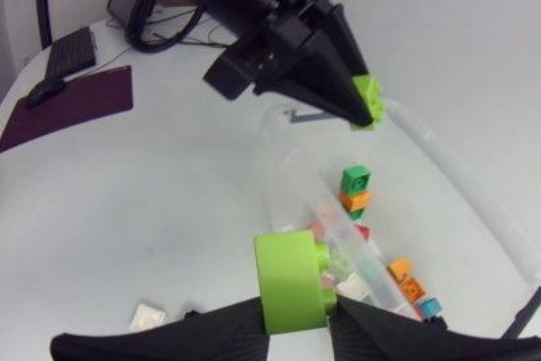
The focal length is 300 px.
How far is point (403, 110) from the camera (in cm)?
33.5
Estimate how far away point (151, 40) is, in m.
0.747
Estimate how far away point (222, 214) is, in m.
0.403
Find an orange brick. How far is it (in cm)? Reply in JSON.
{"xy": [357, 202], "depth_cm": 39.9}
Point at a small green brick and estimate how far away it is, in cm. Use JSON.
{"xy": [357, 173], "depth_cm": 37.9}
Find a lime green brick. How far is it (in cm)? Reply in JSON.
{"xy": [292, 259], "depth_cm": 9.4}
